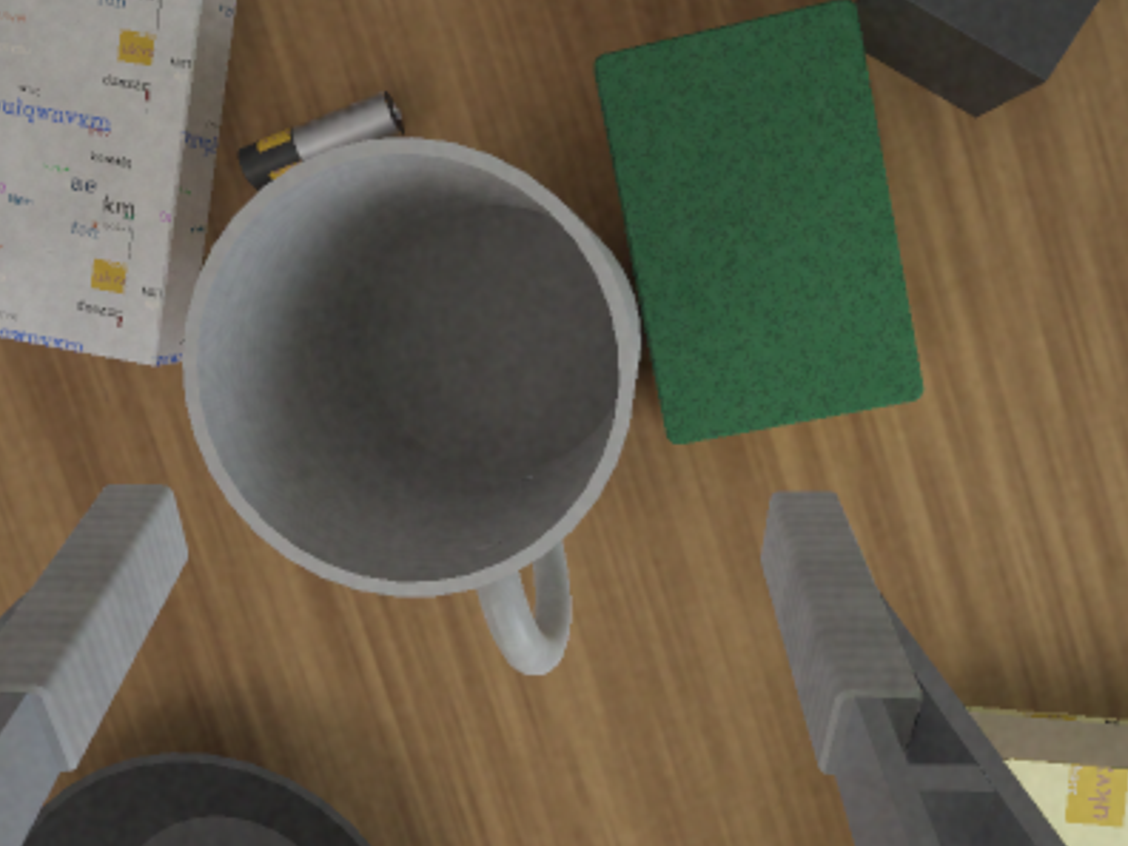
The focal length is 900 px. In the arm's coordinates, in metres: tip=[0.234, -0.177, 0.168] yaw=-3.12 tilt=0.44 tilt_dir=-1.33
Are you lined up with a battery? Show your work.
Battery: pixel (320, 138)
Going straight down, the gripper lands at: (579, 382)
Offset right in the picture ≈ -0.078 m
Offset up in the picture ≈ 0.074 m
Picture right, in the arm's axes = (cos(yaw), sin(yaw)) = (cos(-3.12), sin(-3.12)) = (-1.000, -0.022)
Picture up, in the arm's axes = (-sin(yaw), cos(yaw)) = (0.022, -1.000)
Move = offset right × picture right + offset up × picture up = -0.078 × (-1.000, -0.022) + 0.074 × (0.022, -1.000) = (0.080, -0.072) m
New position = tip + move = (0.234, -0.177) + (0.080, -0.072) = (0.314, -0.249) m
Distance to move = √(0.080² + (-0.072)²) = 0.108 m
Lined up (within 0.02 m)? 0.108 ≥ 0.02, so no
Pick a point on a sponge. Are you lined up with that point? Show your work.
Sponge: pixel (759, 223)
Going straight down, the gripper lands at: (579, 382)
Offset right in the picture ≈ 0.052 m
Offset up in the picture ≈ 0.048 m
Picture right, in the arm's axes = (cos(yaw), sin(yaw)) = (cos(-3.12), sin(-3.12)) = (-1.000, -0.022)
Picture up, in the arm's axes = (-sin(yaw), cos(yaw)) = (0.022, -1.000)
Move = offset right × picture right + offset up × picture up = 0.052 × (-1.000, -0.022) + 0.048 × (0.022, -1.000) = (-0.051, -0.049) m
New position = tip + move = (0.234, -0.177) + (-0.051, -0.049) = (0.183, -0.226) m
Distance to move = √((-0.051)² + (-0.049)²) = 0.071 m
Lined up (within 0.02 m)? 0.071 ≥ 0.02, so no
